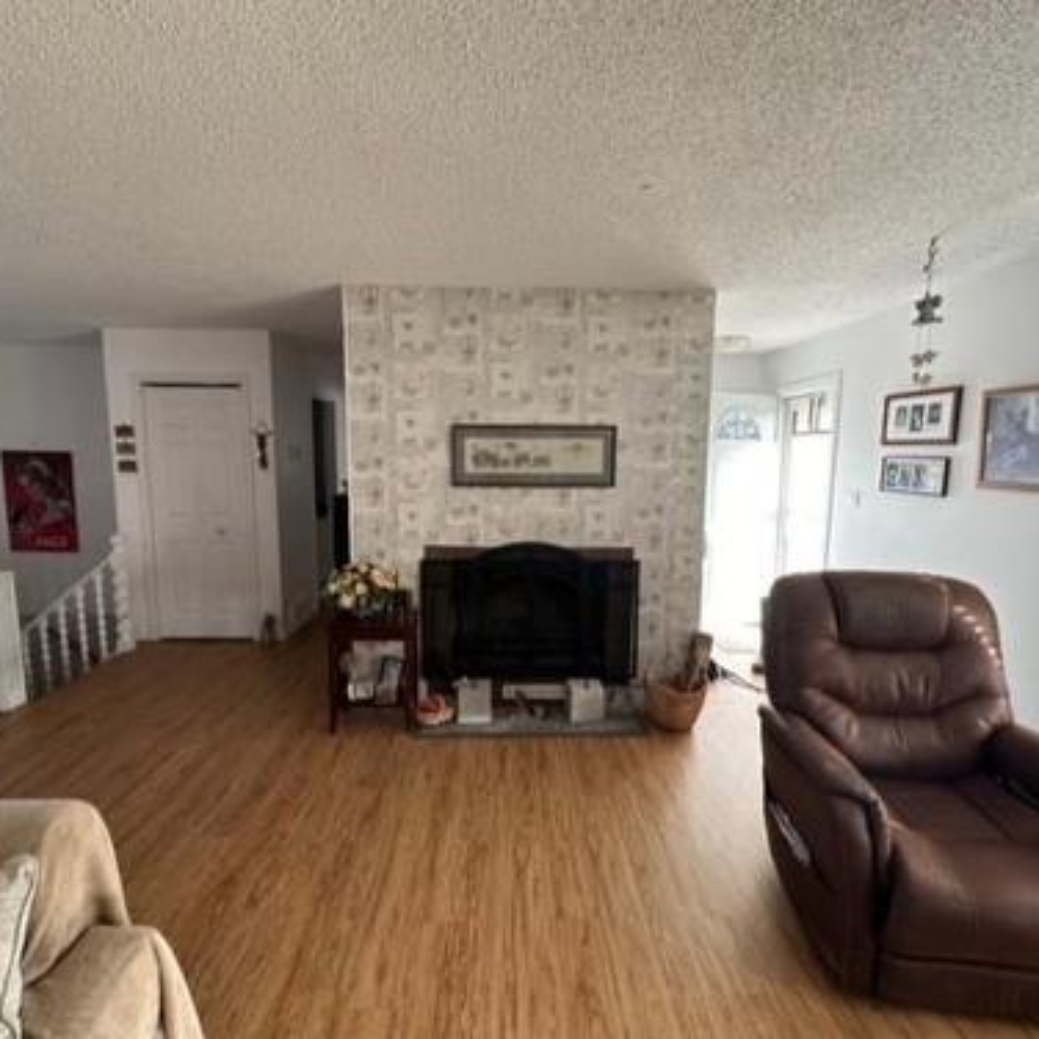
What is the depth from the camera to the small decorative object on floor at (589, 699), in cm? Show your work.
Edge pixels: (587, 679), (587, 723)
Real size across the line of sight ~ 25.6 cm
Size in pixels = 723 - 679 = 44 px
Focal length ~ 570 px
Depth = focal length * real size / size in pixels = 570 * 25.6 / 44 = 331.6 cm
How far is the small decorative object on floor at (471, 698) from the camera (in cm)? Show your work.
Edge pixels: (473, 678), (473, 725)
Real size across the line of sight ~ 26.5 cm
Size in pixels = 725 - 678 = 47 px
Depth = focal length * real size / size in pixels = 570 * 26.5 / 47 = 321.4 cm
